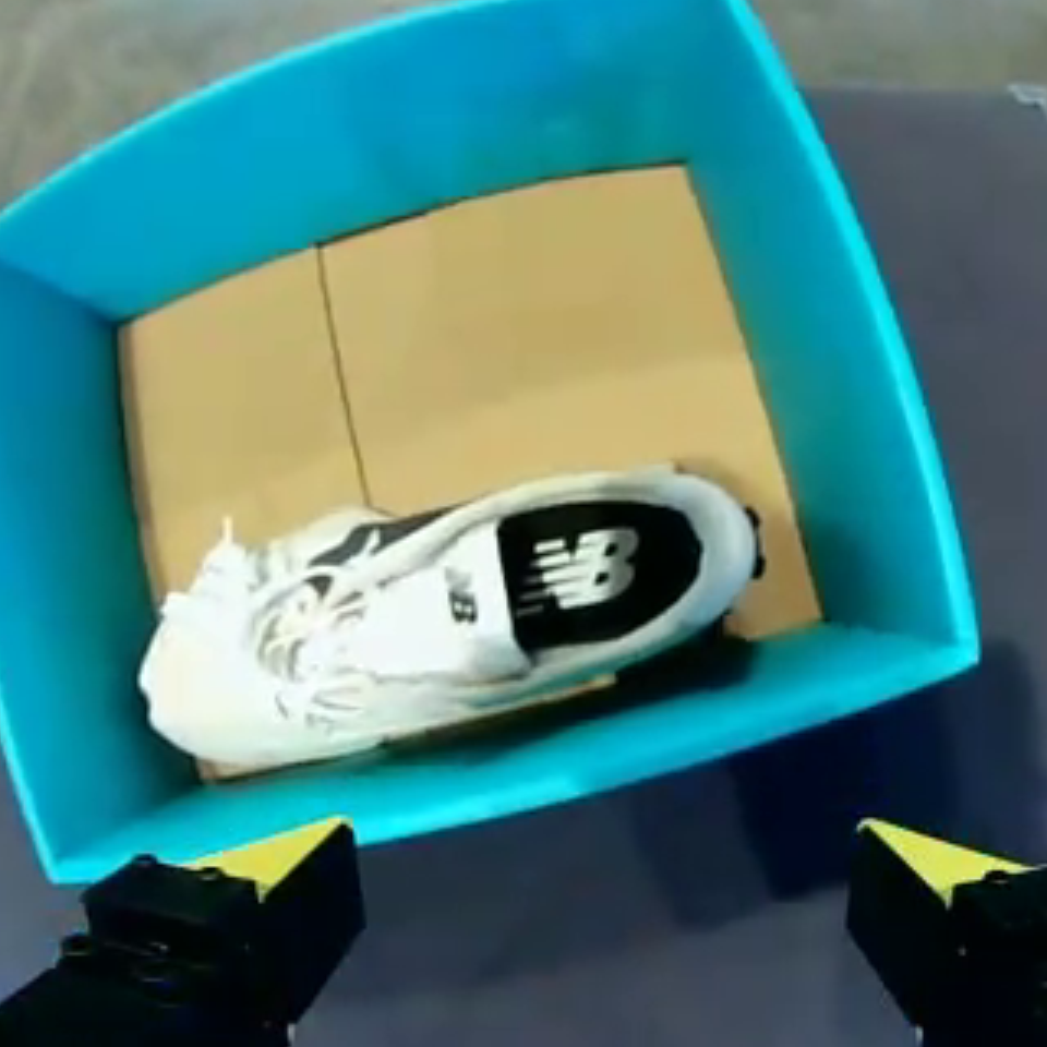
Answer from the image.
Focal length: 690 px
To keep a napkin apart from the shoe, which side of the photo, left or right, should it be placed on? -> right
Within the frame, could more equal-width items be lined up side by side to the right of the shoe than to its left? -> yes
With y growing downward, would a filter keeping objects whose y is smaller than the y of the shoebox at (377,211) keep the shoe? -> no
